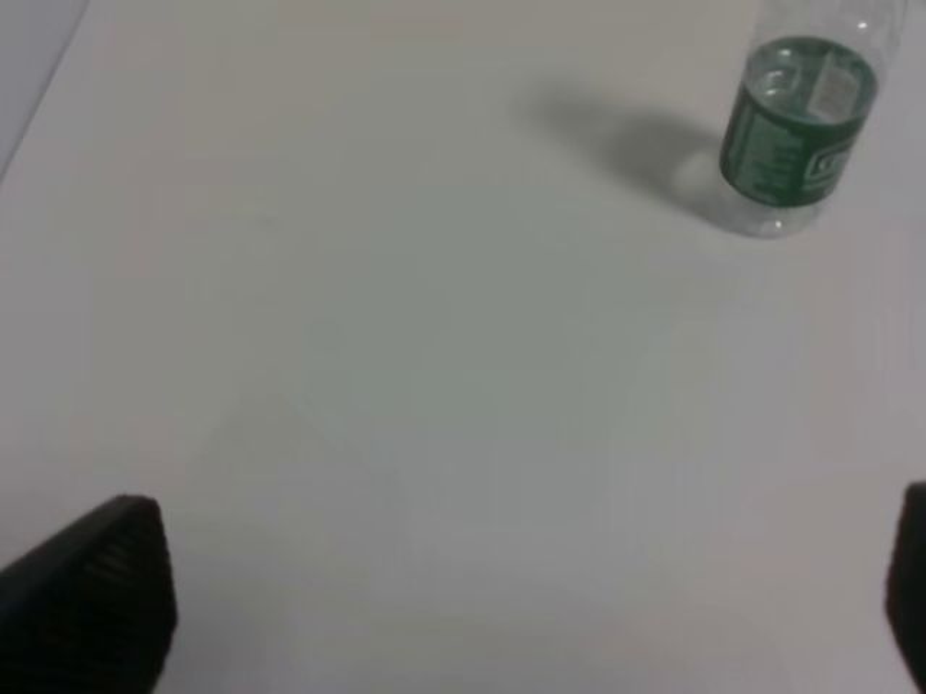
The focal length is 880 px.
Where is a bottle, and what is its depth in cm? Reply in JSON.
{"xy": [821, 54], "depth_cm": 37.5}
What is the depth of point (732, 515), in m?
0.36
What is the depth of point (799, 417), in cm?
38.7
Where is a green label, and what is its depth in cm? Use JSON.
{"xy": [808, 90], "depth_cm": 38.1}
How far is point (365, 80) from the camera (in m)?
0.53
